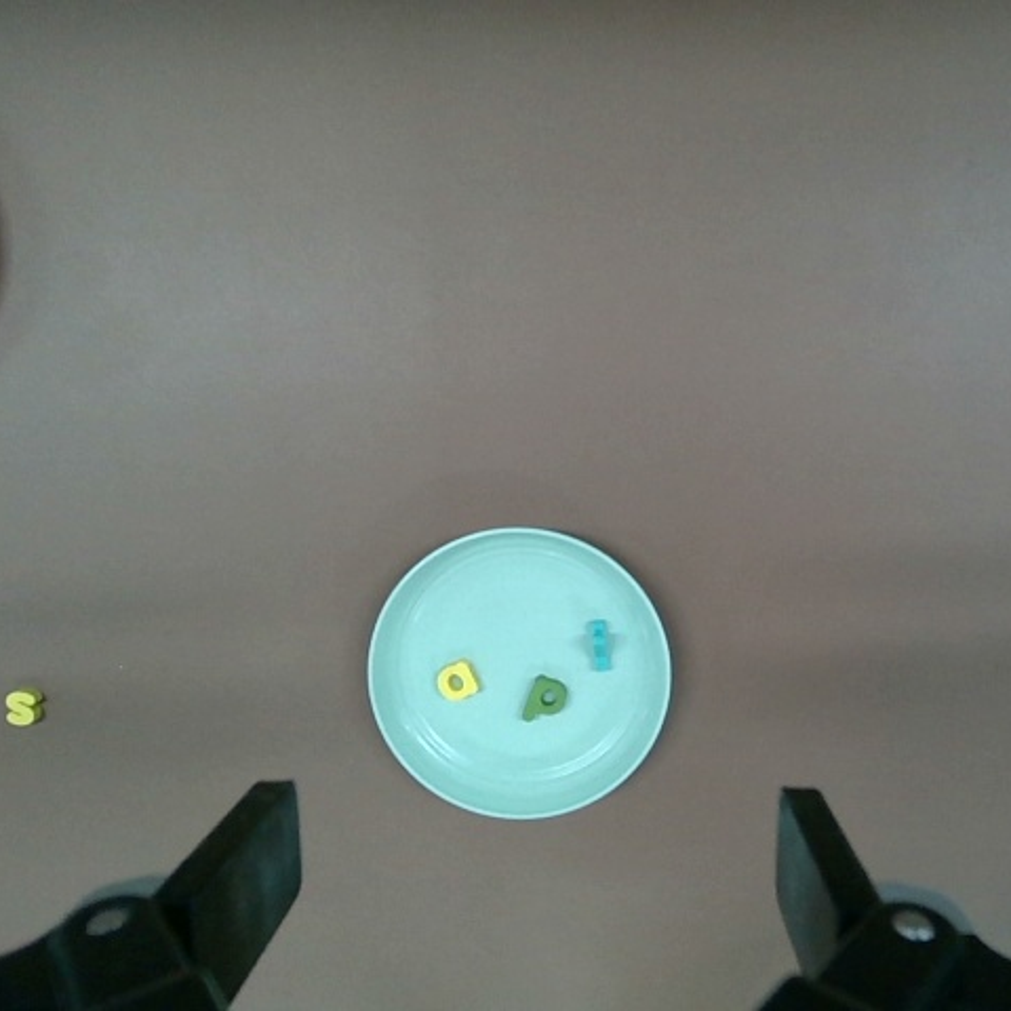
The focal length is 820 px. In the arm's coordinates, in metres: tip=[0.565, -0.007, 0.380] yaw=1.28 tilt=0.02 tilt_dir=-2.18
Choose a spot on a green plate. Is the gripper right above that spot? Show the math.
Green plate: at (502, 601)
Going straight down, the gripper lands at: (589, 535)
Offset right in the image ≈ -0.058 m
Offset up in the image ≈ -0.042 m
Image right, in the arm's axes = (cos(yaw), sin(yaw)) = (cos(1.28), sin(1.28)) = (0.287, 0.958)
Image up, in the arm's axes = (-sin(yaw), cos(yaw)) = (-0.958, 0.287)
Move = offset right × image right + offset up × image up = -0.058 × (0.287, 0.958) + (-0.042) × (-0.958, 0.287) = (0.024, -0.068) m
Goal = tip + move = (0.565, -0.007) + (0.024, -0.068) = (0.589, -0.075) m
Length of the move = √(0.024² + (-0.068)²) = 0.072 m
Lined up (within 0.02 m)? 0.072 ≥ 0.02, so no
